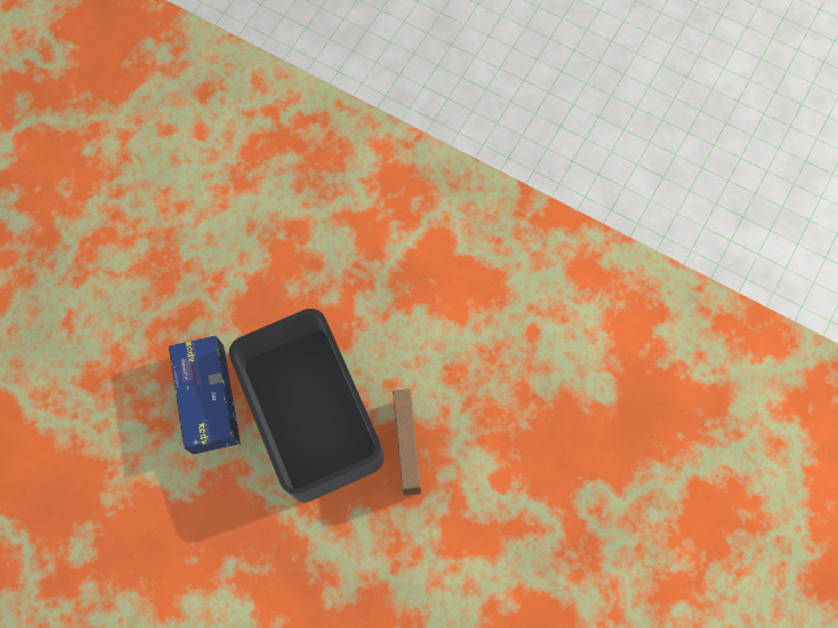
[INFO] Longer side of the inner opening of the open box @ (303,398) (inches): 4 inches
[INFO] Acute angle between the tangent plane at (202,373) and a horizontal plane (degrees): 0 degrees
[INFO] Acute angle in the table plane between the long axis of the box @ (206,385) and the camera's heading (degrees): 10 degrees
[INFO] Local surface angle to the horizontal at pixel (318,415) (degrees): 0 degrees
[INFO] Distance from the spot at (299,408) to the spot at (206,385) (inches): 3 inches
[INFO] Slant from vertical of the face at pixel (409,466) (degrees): 90 degrees
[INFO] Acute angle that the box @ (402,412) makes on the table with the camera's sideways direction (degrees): 84 degrees
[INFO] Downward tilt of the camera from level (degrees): 72 degrees
